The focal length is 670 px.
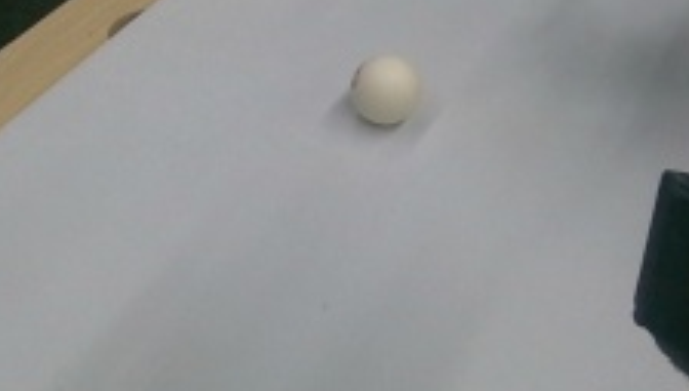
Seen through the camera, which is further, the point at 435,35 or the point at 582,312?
the point at 435,35

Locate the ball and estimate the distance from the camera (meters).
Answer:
(386, 90), 0.375 meters

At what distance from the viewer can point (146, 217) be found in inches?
14.22

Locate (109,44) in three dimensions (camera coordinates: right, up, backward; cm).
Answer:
(-17.0, 10.9, -45.9)

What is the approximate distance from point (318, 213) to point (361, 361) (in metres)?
0.086

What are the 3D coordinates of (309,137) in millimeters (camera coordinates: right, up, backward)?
(-22, 35, -398)

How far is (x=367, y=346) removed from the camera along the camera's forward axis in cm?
31.5

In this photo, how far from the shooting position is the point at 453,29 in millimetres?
458

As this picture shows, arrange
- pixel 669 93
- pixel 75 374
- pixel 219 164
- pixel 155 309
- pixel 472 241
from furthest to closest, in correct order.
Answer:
pixel 669 93 > pixel 219 164 > pixel 472 241 > pixel 155 309 > pixel 75 374

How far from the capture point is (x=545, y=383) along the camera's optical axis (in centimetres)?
30.6

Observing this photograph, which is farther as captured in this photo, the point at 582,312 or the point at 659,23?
the point at 659,23

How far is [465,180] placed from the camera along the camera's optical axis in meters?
0.377

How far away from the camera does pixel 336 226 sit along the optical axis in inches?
14.06

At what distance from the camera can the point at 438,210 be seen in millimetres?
364

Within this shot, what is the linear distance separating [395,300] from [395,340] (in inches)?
0.83

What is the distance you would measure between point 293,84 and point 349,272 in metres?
0.145

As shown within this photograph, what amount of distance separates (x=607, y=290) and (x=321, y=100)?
19.0cm

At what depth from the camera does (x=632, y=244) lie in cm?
35.1
